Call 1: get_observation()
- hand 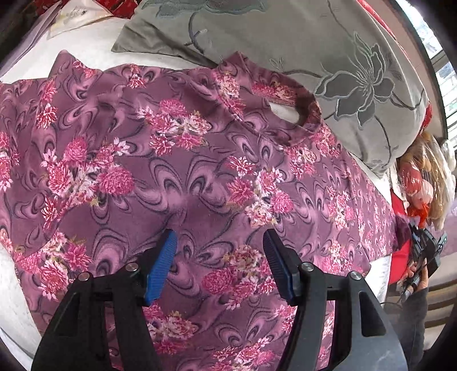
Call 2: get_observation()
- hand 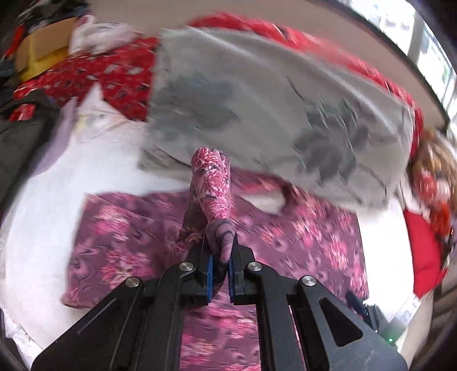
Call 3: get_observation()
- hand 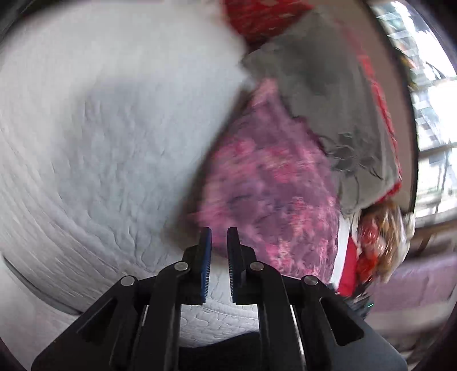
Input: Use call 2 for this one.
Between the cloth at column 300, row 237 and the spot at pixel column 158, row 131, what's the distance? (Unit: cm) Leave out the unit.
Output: 28.4
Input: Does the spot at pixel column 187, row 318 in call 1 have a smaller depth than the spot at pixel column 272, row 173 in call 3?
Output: yes
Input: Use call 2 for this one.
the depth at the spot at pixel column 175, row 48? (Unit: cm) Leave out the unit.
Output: 21.9
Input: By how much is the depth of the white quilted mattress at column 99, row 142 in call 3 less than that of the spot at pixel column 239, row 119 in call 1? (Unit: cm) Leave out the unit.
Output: 4.3
